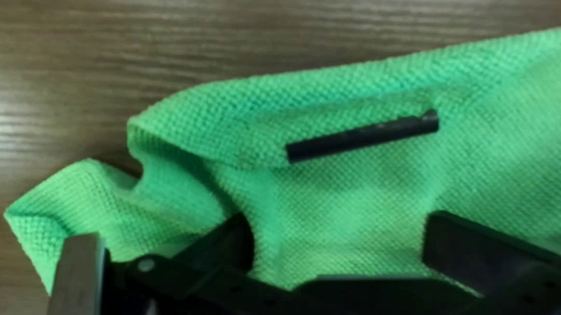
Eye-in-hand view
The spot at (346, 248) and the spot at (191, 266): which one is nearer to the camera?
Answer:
the spot at (191, 266)
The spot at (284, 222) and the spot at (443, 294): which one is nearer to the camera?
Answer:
the spot at (443, 294)
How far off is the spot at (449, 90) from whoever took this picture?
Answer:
about 0.124 m
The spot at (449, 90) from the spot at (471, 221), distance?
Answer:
about 0.048 m
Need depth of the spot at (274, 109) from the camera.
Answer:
about 0.121 m
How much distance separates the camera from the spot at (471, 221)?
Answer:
about 0.129 m
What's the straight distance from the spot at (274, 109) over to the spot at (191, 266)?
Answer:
about 0.057 m
